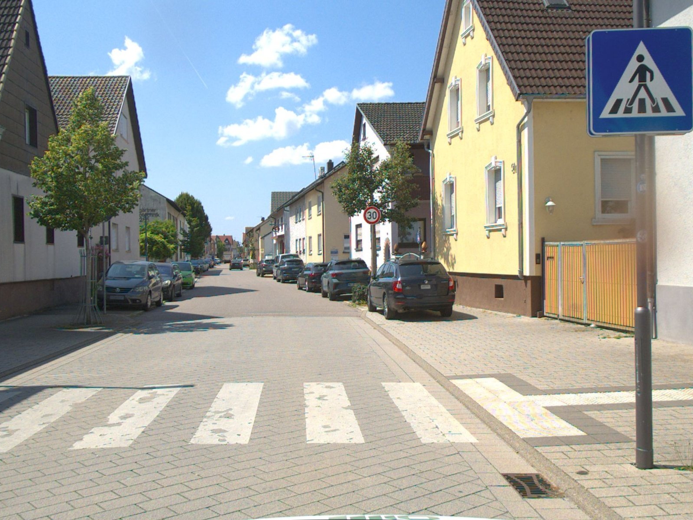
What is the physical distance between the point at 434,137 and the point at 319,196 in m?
27.3

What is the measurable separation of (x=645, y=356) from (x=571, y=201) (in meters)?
7.46

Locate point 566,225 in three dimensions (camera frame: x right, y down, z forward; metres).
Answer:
(5.43, -0.80, 17.23)

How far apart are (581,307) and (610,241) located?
1822 mm

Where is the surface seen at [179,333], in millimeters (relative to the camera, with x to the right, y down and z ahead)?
(-3828, 1610, 16000)

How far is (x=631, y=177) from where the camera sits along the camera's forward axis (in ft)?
57.6

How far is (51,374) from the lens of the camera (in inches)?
411

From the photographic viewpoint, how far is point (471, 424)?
267 inches

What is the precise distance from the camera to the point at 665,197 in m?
12.4

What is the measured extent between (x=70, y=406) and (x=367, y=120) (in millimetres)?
27609

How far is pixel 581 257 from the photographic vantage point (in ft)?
50.5

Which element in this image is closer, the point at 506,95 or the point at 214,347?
the point at 214,347

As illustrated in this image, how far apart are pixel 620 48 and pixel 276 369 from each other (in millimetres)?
6671

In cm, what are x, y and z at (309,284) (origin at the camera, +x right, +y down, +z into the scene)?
(-186, 115, 3489)

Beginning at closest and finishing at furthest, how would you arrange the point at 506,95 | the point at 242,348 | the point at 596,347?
the point at 596,347, the point at 242,348, the point at 506,95

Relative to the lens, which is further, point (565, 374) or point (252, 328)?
point (252, 328)

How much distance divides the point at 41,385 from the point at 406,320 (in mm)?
9899

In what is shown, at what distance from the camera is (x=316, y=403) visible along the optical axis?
25.5 feet

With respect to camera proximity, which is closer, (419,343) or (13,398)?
(13,398)

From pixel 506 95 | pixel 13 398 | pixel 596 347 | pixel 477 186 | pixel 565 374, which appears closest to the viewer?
pixel 13 398

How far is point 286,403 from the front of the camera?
767 cm

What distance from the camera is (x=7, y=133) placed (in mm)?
19144

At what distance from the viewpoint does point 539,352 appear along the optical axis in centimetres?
1122
